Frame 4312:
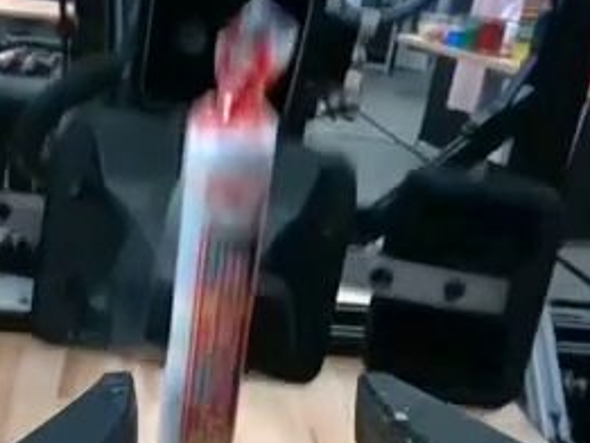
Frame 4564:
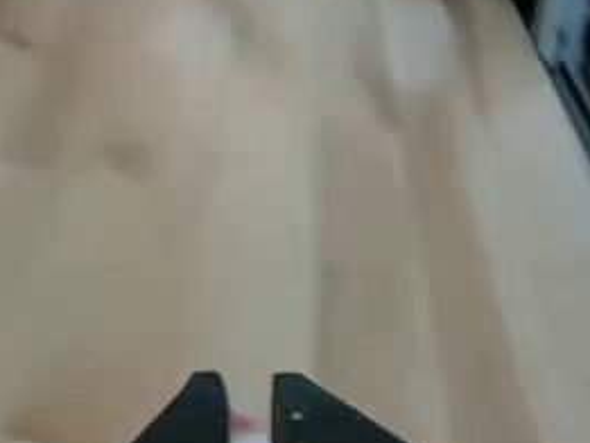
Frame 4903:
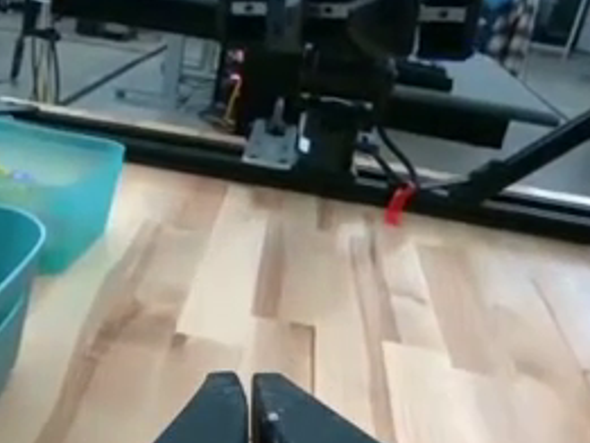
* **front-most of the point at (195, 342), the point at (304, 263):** the point at (195, 342)
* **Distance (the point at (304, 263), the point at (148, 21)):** 63.6 centimetres
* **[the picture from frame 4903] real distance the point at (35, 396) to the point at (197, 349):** 10.8 centimetres
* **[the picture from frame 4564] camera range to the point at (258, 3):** 44.5 centimetres
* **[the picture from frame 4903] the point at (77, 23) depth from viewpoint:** 109.9 centimetres
